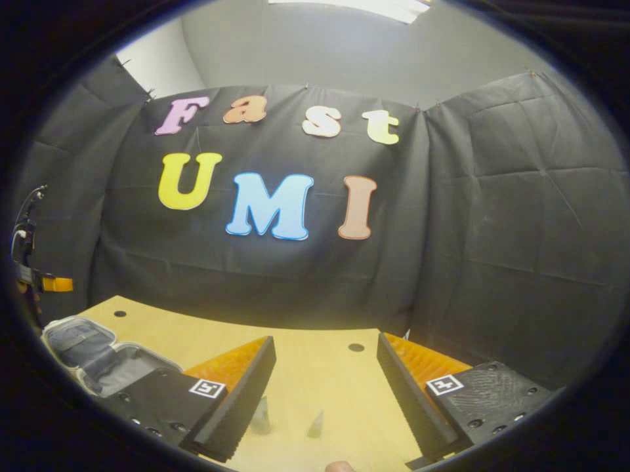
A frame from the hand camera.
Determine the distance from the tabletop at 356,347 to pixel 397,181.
798mm.
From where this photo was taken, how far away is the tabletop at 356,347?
598mm.
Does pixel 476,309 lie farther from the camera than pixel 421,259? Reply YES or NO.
NO.
